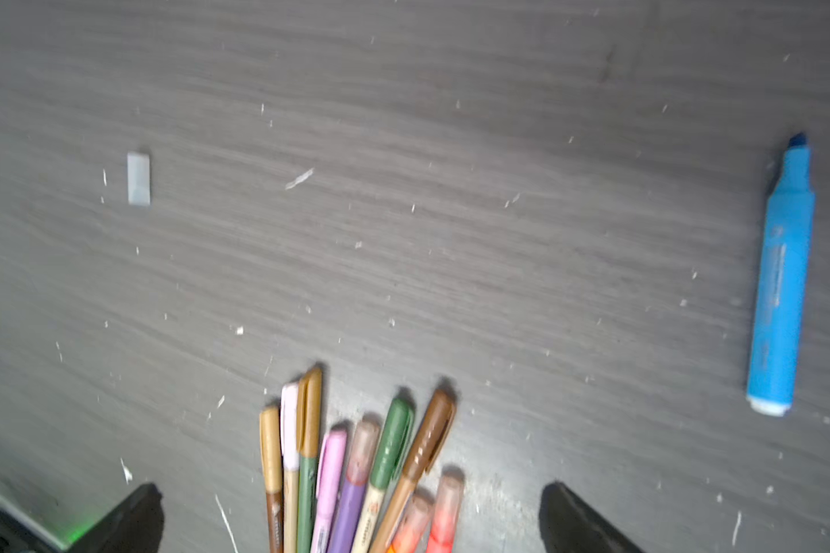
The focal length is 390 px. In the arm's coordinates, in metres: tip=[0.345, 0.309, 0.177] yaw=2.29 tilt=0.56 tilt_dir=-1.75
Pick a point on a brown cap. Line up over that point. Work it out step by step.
Brown cap: pixel (437, 418)
Spot straight below the gripper: (455, 357)
Gap right in the image ≈ -0.008 m
Gap up in the image ≈ -0.033 m
Image right, in the arm's axes = (cos(yaw), sin(yaw)) = (cos(2.29), sin(2.29)) = (-0.659, 0.752)
Image up, in the arm's axes = (-sin(yaw), cos(yaw)) = (-0.752, -0.659)
Move = gap right × image right + gap up × image up = -0.008 × (-0.659, 0.752) + (-0.033) × (-0.752, -0.659) = (0.030, 0.016) m
Target = tip + move = (0.345, 0.309) + (0.030, 0.016) = (0.375, 0.325) m
Distance to move = √(0.030² + 0.016²) = 0.034 m
Lined up already (within 0.02 m)? 0.034 ≥ 0.02, so no
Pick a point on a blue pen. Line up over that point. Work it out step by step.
Blue pen: pixel (786, 248)
Spot straight below the gripper: (455, 357)
Gap right in the image ≈ 0.153 m
Gap up in the image ≈ 0.064 m
Image right, in the arm's axes = (cos(yaw), sin(yaw)) = (cos(2.29), sin(2.29)) = (-0.659, 0.752)
Image up, in the arm's axes = (-sin(yaw), cos(yaw)) = (-0.752, -0.659)
Move = gap right × image right + gap up × image up = 0.153 × (-0.659, 0.752) + 0.064 × (-0.752, -0.659) = (-0.149, 0.073) m
Target = tip + move = (0.345, 0.309) + (-0.149, 0.073) = (0.196, 0.382) m
Distance to move = √((-0.149)² + 0.073²) = 0.166 m
Lined up already (within 0.02 m)? 0.166 ≥ 0.02, so no
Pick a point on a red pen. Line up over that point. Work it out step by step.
Red pen: pixel (449, 495)
Spot straight below the gripper: (455, 357)
Gap right in the image ≈ -0.002 m
Gap up in the image ≈ -0.082 m
Image right, in the arm's axes = (cos(yaw), sin(yaw)) = (cos(2.29), sin(2.29)) = (-0.659, 0.752)
Image up, in the arm's axes = (-sin(yaw), cos(yaw)) = (-0.752, -0.659)
Move = gap right × image right + gap up × image up = -0.002 × (-0.659, 0.752) + (-0.082) × (-0.752, -0.659) = (0.063, 0.053) m
Target = tip + move = (0.345, 0.309) + (0.063, 0.053) = (0.408, 0.362) m
Distance to move = √(0.063² + 0.053²) = 0.082 m
Lined up already (within 0.02 m)? 0.082 ≥ 0.02, so no
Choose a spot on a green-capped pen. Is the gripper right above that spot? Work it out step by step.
Green-capped pen: pixel (399, 418)
Spot straight below the gripper: (455, 357)
Gap right in the image ≈ -0.033 m
Gap up in the image ≈ -0.036 m
Image right, in the arm's axes = (cos(yaw), sin(yaw)) = (cos(2.29), sin(2.29)) = (-0.659, 0.752)
Image up, in the arm's axes = (-sin(yaw), cos(yaw)) = (-0.752, -0.659)
Move = gap right × image right + gap up × image up = -0.033 × (-0.659, 0.752) + (-0.036) × (-0.752, -0.659) = (0.049, -0.001) m
Target = tip + move = (0.345, 0.309) + (0.049, -0.001) = (0.394, 0.308) m
Distance to move = √(0.049² + (-0.001)²) = 0.049 m
Lined up (within 0.02 m)? 0.049 ≥ 0.02, so no
